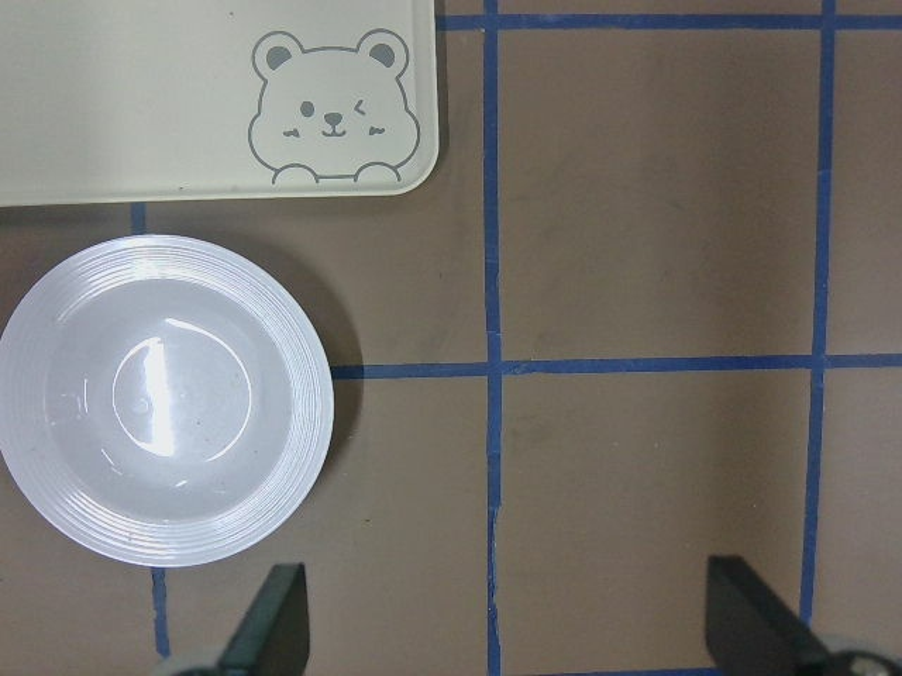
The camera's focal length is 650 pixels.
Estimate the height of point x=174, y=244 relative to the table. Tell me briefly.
Its height is 31 mm.
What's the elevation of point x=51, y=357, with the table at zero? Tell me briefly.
Its height is 24 mm.
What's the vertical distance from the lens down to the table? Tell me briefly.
The camera is at 460 mm.
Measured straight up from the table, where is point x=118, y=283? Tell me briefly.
Its height is 27 mm.
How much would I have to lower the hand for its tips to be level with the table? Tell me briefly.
The drop is 308 mm.
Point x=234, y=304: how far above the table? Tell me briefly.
Its height is 25 mm.
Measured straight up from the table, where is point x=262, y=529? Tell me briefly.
It's 25 mm up.
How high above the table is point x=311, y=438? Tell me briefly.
Its height is 26 mm.
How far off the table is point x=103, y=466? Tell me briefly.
Its height is 16 mm.
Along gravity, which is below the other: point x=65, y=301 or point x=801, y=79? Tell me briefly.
Point x=801, y=79 is lower.
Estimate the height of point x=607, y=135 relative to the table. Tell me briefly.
It's 0 mm up.
